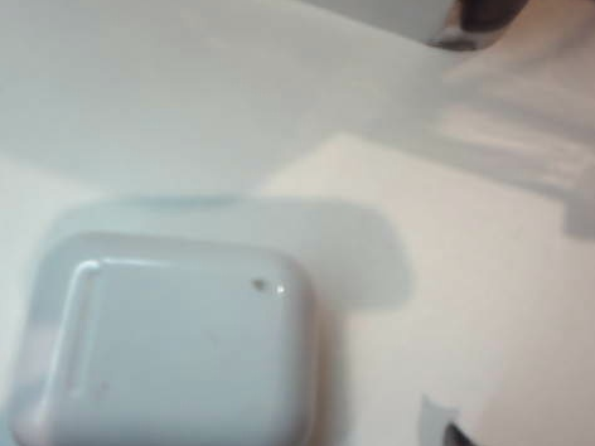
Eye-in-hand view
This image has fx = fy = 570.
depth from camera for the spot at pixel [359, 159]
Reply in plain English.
Around 138 mm.
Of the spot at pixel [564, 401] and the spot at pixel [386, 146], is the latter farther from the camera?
Yes
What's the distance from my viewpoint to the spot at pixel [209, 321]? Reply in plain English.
Somewhere near 97 mm.
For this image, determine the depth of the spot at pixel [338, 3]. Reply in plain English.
I'd estimate 152 mm.
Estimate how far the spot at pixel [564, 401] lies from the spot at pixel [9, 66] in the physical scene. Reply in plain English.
Close to 147 mm.
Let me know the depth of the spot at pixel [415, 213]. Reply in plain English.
The camera is 134 mm from the spot at pixel [415, 213].
